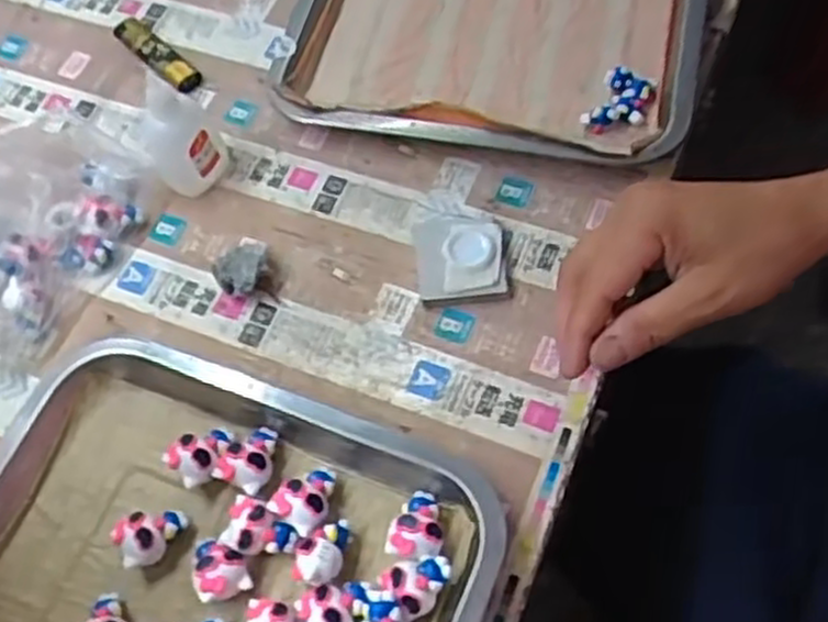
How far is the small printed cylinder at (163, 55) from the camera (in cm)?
60.1
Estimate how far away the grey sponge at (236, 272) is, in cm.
51.0
